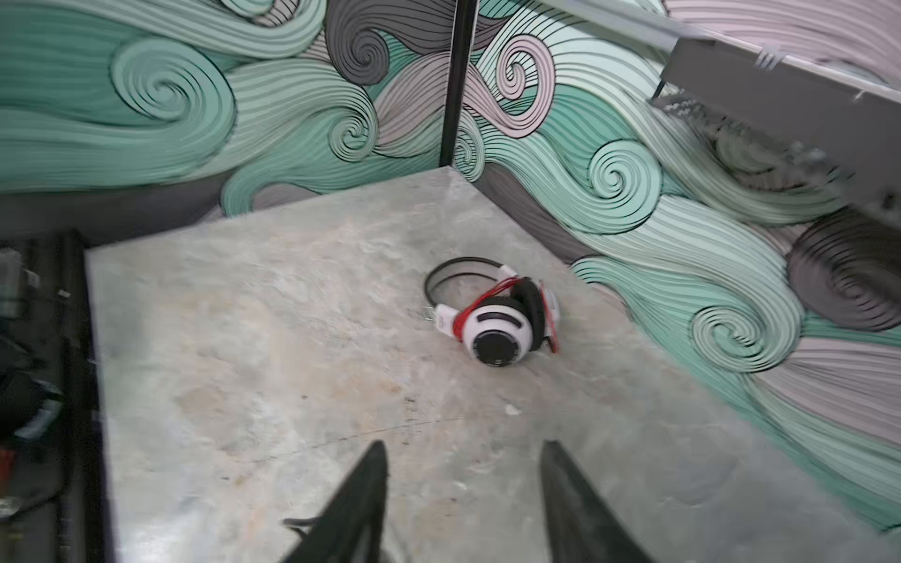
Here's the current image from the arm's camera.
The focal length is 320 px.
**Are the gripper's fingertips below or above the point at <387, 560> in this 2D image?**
above

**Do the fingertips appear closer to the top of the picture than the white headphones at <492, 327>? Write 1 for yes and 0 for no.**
0

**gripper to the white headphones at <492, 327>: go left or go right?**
right

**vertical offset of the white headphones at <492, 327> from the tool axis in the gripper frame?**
down by 15.9 centimeters

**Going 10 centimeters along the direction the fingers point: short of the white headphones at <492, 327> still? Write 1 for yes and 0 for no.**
1

